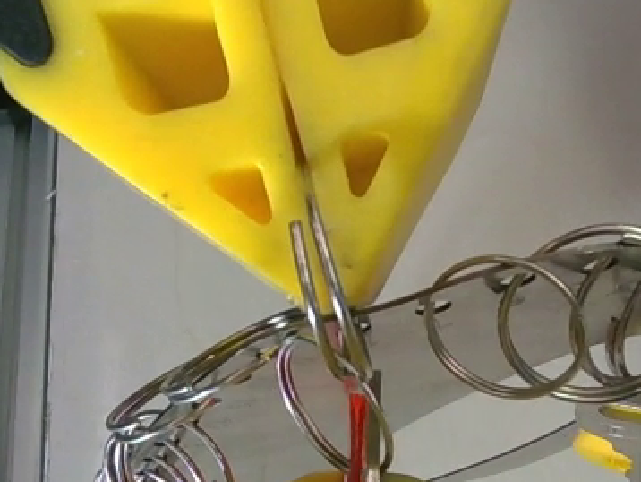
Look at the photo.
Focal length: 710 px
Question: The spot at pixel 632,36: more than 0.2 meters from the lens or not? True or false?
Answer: true

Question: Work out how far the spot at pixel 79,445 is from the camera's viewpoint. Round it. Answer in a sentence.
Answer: Relative to the camera, the spot at pixel 79,445 sits at a depth of 27 centimeters.

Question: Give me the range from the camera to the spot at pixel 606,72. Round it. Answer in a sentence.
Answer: The estimated depth of the spot at pixel 606,72 from the camera is 34 centimeters.

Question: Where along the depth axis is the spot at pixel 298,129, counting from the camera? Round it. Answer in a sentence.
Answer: The spot at pixel 298,129 sits 7 centimeters from the camera.

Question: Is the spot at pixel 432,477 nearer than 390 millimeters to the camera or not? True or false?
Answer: true

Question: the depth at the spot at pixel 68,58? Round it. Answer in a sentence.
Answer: Measured from the camera, the spot at pixel 68,58 is 7 centimeters away.

